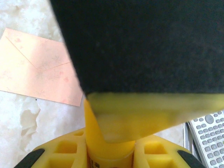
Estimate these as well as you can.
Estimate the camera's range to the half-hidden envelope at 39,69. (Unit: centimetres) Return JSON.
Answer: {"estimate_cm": 23.9}
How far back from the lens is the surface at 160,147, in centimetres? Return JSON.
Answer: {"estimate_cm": 7.1}
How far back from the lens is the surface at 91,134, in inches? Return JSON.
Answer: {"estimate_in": 2.4}
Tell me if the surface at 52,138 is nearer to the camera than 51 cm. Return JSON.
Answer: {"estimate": true}
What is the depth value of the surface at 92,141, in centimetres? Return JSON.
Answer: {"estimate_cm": 6.3}
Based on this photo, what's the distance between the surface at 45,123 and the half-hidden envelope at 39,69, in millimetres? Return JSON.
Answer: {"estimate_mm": 92}
